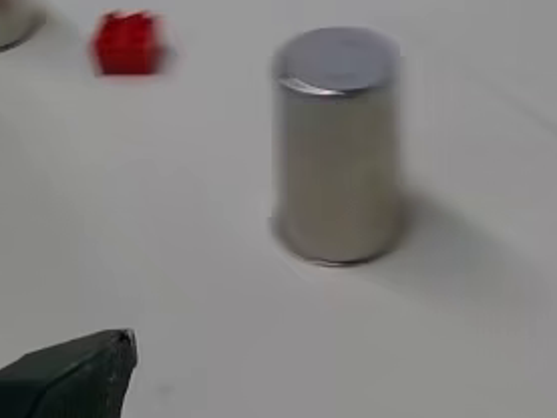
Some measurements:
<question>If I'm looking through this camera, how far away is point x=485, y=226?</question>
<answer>0.332 m</answer>
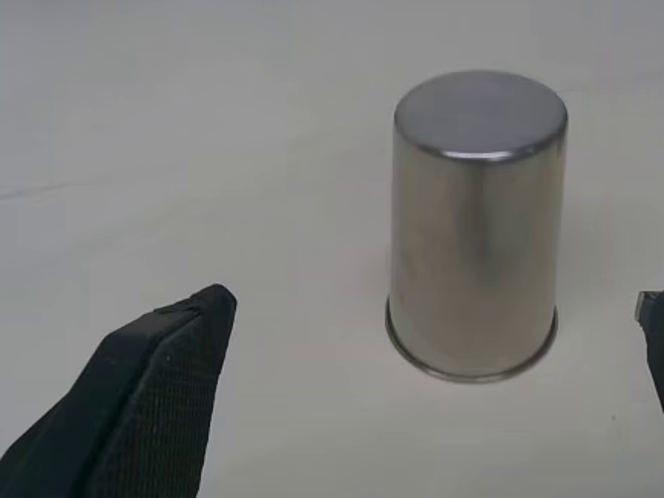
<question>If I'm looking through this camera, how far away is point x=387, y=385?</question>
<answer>0.199 m</answer>
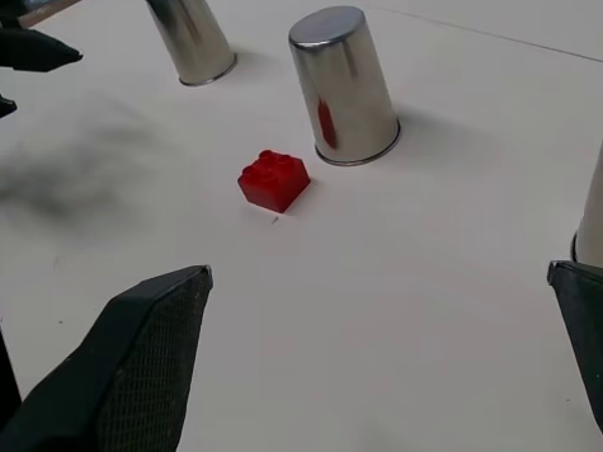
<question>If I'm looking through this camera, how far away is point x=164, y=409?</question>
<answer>0.075 m</answer>
